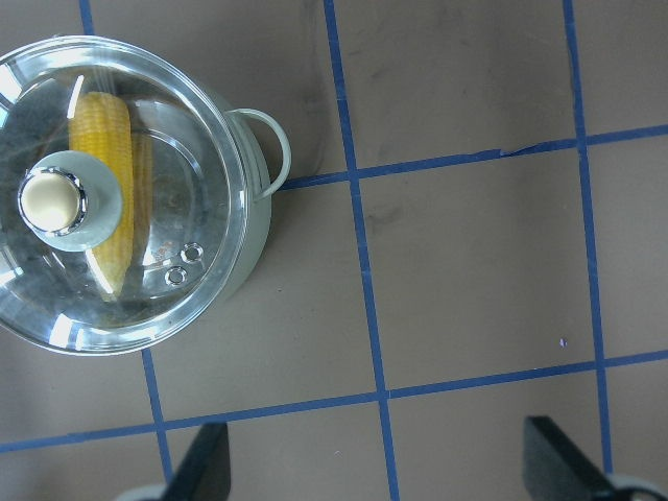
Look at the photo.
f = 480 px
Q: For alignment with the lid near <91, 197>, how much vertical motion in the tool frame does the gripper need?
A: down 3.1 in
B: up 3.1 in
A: B
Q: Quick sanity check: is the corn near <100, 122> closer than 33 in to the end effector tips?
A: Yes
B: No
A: A
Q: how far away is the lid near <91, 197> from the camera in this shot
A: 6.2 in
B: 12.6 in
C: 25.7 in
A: B
